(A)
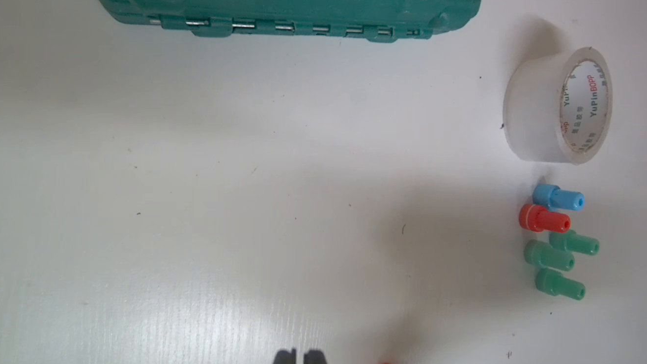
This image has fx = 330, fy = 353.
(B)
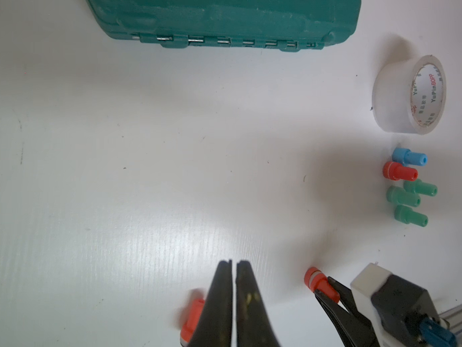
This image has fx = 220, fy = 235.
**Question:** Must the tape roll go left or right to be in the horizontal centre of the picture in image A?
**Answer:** left

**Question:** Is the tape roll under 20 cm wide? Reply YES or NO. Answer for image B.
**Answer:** YES

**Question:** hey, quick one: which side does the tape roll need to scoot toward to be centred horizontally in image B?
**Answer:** left

